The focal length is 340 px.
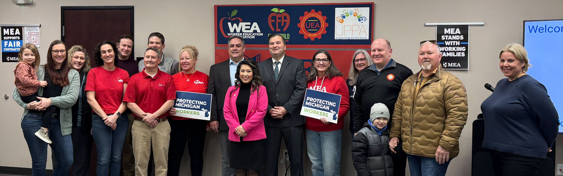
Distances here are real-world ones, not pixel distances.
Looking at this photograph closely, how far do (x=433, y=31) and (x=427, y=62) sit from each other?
1367 millimetres

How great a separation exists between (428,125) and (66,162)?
3.26 m

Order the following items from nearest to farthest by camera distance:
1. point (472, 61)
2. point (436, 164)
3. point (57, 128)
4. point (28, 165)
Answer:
1. point (436, 164)
2. point (57, 128)
3. point (472, 61)
4. point (28, 165)

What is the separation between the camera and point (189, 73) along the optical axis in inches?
150

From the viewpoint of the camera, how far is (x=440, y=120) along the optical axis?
2.65 meters

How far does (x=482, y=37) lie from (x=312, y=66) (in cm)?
194

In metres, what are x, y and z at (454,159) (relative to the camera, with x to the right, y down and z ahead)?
(1.97, 0.82, 3.92)

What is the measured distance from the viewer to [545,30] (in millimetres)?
3516

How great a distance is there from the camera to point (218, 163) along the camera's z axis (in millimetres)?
4293

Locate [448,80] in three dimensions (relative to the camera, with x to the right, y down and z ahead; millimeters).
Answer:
(1280, -57, 2631)

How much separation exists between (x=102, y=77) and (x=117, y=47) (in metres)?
0.36

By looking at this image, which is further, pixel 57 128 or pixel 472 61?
pixel 472 61

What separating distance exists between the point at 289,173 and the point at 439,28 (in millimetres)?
2424

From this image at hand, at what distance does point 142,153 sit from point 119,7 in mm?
2028

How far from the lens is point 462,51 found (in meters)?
3.81

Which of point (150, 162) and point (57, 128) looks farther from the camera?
point (150, 162)

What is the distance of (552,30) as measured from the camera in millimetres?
3500

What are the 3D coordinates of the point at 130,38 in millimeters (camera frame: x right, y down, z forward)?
(-1738, -574, 3957)

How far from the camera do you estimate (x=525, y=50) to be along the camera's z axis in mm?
2473

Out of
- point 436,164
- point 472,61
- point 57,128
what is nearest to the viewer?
point 436,164

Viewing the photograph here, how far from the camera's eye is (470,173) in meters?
3.90

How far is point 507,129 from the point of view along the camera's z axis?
246cm

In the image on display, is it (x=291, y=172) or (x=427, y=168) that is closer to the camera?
(x=427, y=168)
